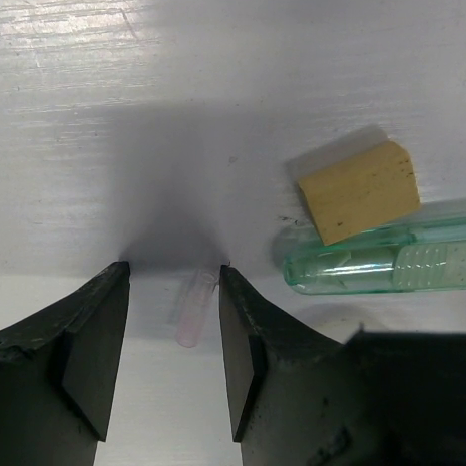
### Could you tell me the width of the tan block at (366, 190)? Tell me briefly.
Maybe 33 mm.

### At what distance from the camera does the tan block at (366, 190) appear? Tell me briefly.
Maybe 122 mm.

